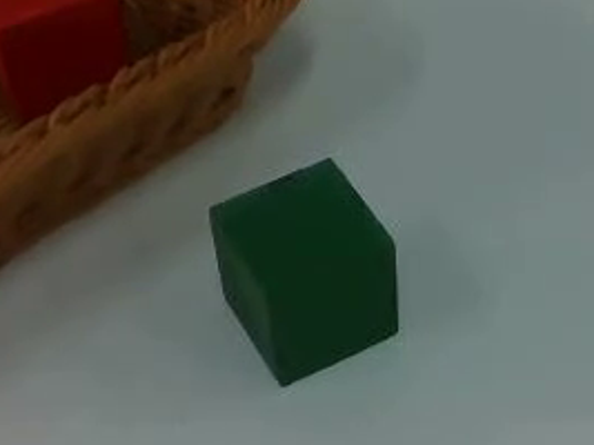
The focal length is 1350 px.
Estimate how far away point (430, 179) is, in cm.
54.2
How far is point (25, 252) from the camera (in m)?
0.517
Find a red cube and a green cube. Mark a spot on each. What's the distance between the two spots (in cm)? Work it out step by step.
Red cube: pixel (45, 21), depth ≈ 51.3 cm
Green cube: pixel (308, 270), depth ≈ 44.5 cm
Difference in the image plane ≈ 14.2 cm
Depth difference = 51.3 − 44.5 = 6.8 cm
Straight-line distance = √(difference in the image plane² + depth difference²) = √(14.2² + 6.8²) = 15.7 cm
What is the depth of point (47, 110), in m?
0.539
